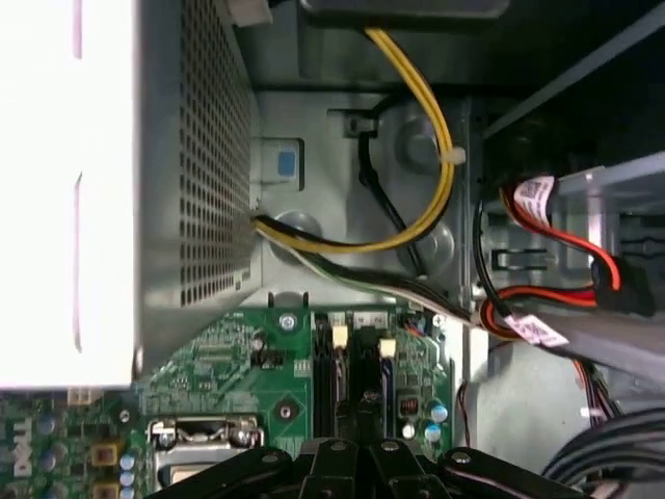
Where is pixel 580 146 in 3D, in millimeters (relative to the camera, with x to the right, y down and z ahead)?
(81, -36, 133)

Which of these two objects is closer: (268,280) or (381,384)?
(381,384)

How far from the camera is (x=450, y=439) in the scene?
20.5 cm

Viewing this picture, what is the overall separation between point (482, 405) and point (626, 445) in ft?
0.255

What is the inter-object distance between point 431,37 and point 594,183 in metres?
0.077

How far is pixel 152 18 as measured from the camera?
5.8cm

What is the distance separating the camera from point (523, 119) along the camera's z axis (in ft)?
0.552

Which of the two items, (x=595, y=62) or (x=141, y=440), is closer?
(x=595, y=62)

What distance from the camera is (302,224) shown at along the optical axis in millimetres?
209

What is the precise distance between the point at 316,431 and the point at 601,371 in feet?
0.424

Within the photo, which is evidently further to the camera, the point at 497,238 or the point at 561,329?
the point at 497,238

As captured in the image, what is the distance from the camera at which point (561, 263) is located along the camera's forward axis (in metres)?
0.210

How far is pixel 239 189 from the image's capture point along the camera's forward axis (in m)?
0.143

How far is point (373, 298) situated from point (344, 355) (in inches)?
1.25

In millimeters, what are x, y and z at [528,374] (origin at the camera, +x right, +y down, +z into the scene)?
(106, 65, 221)

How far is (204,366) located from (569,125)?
180 mm

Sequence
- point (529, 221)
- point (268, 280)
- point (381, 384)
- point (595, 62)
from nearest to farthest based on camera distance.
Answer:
point (595, 62), point (529, 221), point (381, 384), point (268, 280)

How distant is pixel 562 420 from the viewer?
0.224 m

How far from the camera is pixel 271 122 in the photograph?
0.208 meters

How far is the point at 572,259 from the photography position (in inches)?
8.27

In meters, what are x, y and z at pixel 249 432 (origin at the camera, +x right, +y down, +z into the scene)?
(-0.038, 0.084, 0.194)

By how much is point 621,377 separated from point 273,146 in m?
0.183

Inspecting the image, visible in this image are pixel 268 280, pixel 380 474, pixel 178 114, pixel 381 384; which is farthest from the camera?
pixel 268 280
